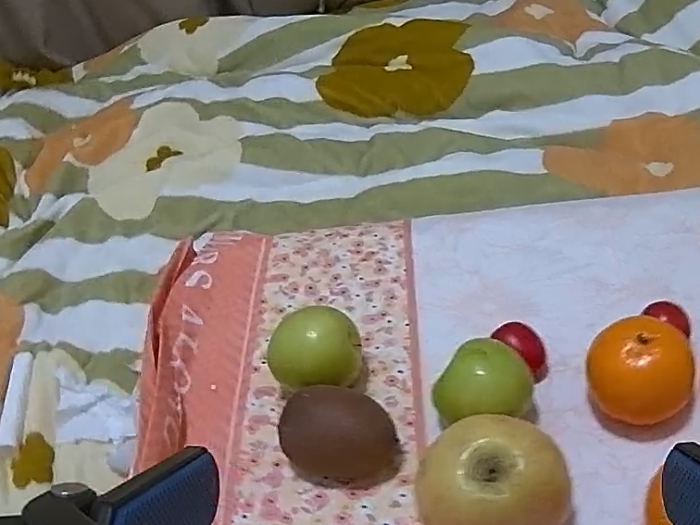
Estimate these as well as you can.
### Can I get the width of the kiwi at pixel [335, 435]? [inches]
2.5 inches

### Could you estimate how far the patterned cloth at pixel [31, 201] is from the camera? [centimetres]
96.0 centimetres

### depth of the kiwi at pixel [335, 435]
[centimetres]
35.2 centimetres

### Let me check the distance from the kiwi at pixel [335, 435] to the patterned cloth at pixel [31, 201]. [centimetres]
88.0 centimetres

